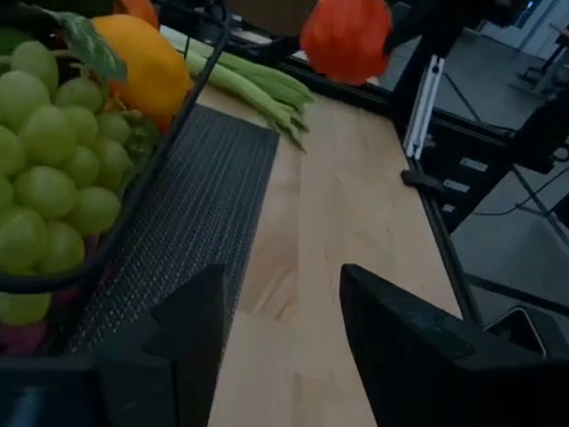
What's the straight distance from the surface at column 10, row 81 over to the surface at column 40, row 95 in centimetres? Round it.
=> 1 cm
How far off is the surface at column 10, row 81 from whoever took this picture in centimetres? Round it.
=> 13 cm
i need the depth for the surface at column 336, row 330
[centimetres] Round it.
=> 29 cm
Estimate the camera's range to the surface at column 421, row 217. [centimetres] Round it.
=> 44 cm
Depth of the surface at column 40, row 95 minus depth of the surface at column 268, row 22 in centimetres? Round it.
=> -214 cm
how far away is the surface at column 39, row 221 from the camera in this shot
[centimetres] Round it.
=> 12 cm
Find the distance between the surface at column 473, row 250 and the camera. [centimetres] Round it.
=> 208 cm
